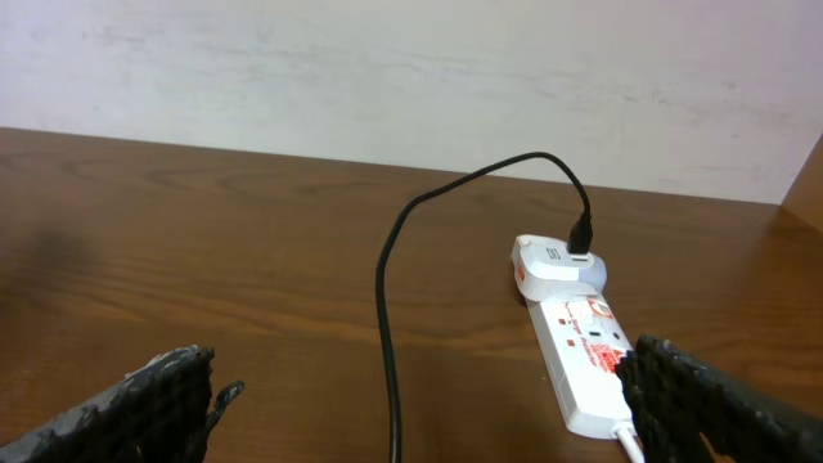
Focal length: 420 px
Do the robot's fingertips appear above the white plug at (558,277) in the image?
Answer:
No.
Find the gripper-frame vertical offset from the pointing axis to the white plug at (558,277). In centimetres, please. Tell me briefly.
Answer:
It's 10.5 cm down in the gripper's frame.
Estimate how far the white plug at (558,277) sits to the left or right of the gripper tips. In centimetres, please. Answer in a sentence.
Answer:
Relative to the jaws, the side-to-side position of the white plug at (558,277) is 12.1 cm right.
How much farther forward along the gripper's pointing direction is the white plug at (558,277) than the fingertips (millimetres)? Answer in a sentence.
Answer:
The approach depth from the fingertips to the white plug at (558,277) is about 221 mm.
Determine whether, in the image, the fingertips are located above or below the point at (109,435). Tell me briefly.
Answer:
The fingertips appear above the point at (109,435) in the image.
